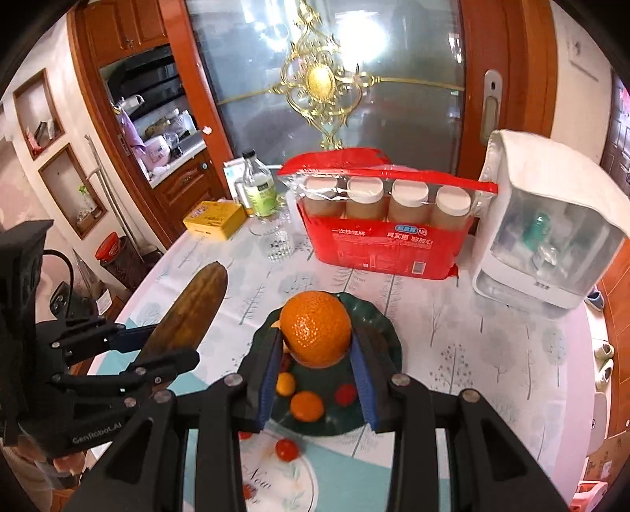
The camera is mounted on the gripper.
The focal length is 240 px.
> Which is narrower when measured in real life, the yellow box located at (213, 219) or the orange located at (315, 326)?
The orange.
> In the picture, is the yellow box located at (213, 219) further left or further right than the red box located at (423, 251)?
Left.
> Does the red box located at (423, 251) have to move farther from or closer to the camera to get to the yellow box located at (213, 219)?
Farther.
